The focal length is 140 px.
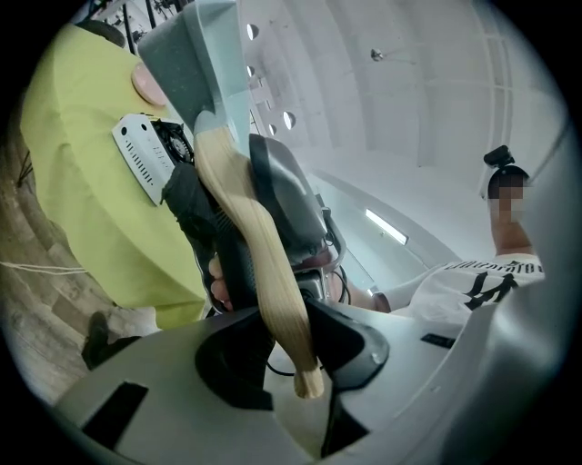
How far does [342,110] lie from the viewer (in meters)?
2.96

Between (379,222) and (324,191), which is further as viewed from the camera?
(324,191)

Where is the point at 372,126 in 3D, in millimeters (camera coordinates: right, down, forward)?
(1894, -2485, 2467)

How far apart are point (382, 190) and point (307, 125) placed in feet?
16.72

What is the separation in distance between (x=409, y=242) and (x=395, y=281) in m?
0.97

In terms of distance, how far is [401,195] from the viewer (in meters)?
1.36

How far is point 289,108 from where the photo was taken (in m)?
4.92

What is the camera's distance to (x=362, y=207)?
130.80 inches

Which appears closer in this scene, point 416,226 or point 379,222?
point 416,226

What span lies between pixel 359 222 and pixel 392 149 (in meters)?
2.10

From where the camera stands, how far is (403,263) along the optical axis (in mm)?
2545

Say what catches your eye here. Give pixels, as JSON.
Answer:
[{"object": "pan", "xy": [195, 55]}, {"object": "handle", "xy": [265, 273]}, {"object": "stove", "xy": [146, 155]}]

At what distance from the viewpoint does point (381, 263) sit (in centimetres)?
290.6

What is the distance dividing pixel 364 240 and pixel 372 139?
2631 mm

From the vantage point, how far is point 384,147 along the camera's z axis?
98.33 inches

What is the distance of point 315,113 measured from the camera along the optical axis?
4.03 m

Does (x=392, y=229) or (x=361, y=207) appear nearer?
(x=392, y=229)

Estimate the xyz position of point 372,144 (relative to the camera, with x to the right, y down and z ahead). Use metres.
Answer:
(2.004, -2.176, 2.774)
